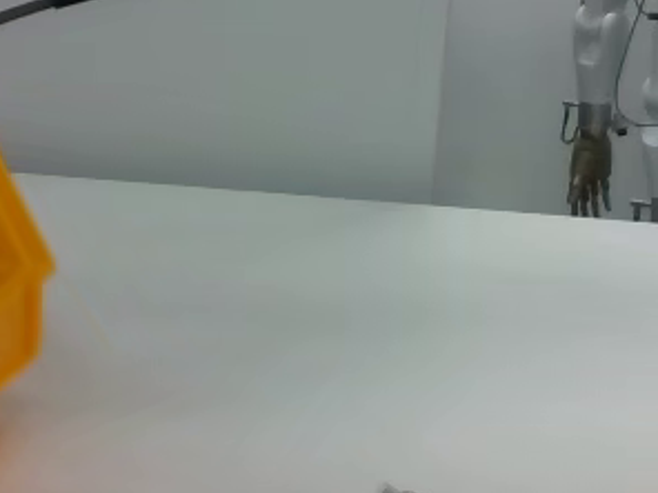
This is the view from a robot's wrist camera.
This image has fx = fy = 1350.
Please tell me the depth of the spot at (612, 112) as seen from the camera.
Roughly 92.4 inches.
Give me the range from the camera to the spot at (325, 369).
Roughly 23.0 inches.
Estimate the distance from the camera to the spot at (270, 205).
Roughly 31.9 inches.
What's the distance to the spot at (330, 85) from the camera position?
Roughly 33.2 inches.
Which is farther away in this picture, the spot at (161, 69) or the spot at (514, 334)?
The spot at (161, 69).
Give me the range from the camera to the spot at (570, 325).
Roughly 25.7 inches.
